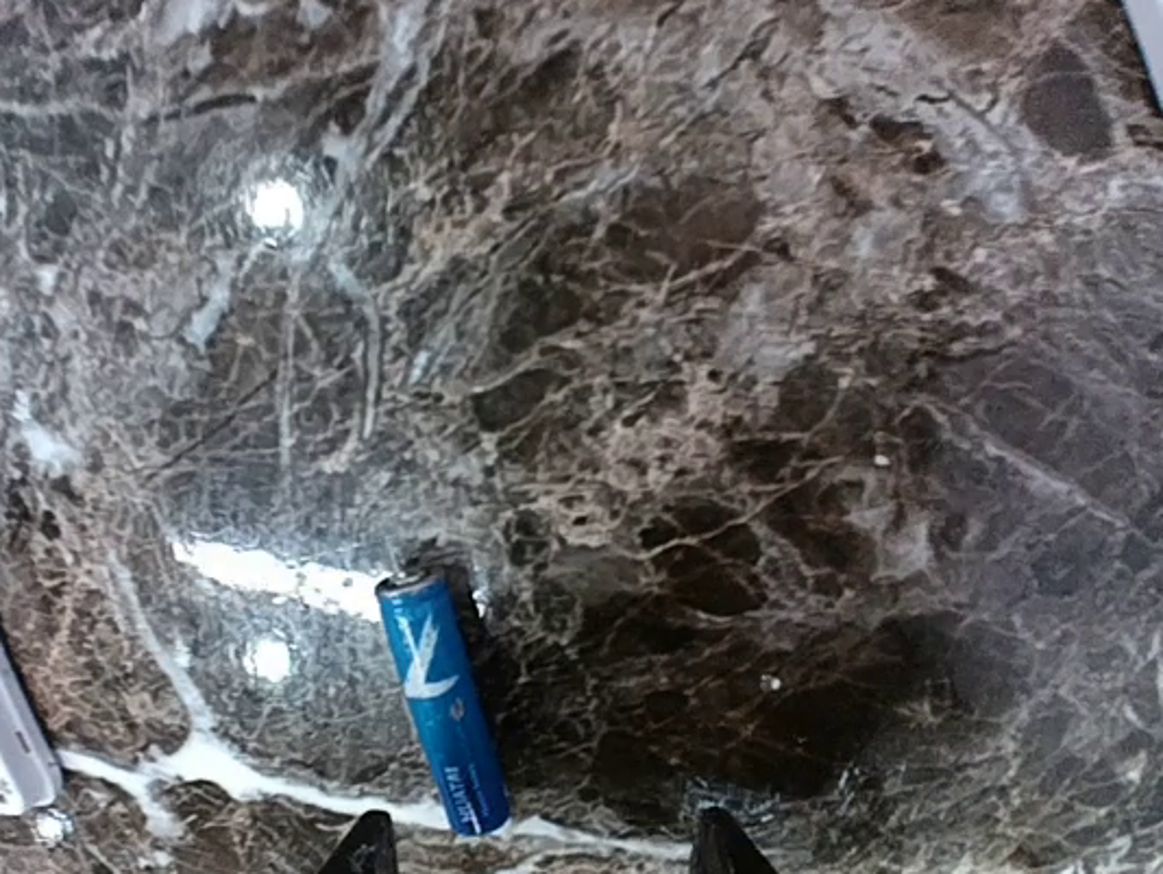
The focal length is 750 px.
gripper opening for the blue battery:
0.010 m.
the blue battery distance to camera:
0.099 m.
